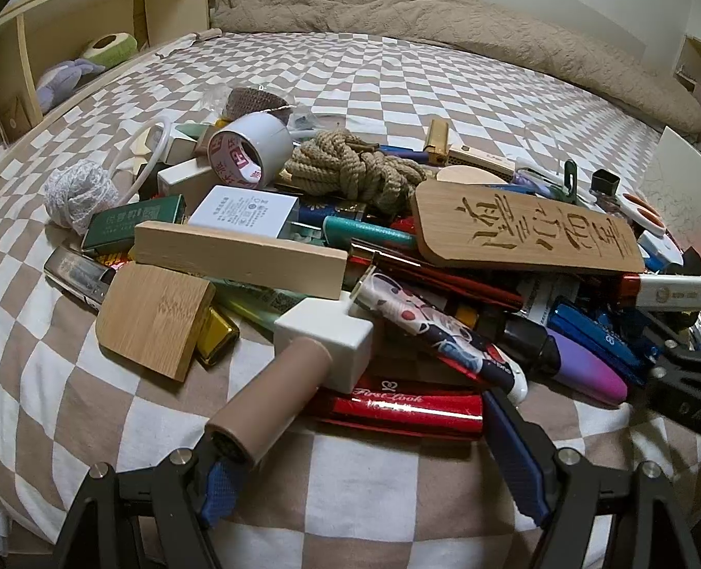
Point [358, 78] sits 15.8 inches from the camera.
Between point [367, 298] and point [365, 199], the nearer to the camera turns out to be point [367, 298].
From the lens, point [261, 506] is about 3.4 inches away.
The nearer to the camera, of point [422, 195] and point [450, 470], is point [450, 470].
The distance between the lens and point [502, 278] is 5.4 inches.
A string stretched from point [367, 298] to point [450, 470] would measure 2.8 inches.
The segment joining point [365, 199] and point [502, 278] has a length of 3.2 inches.
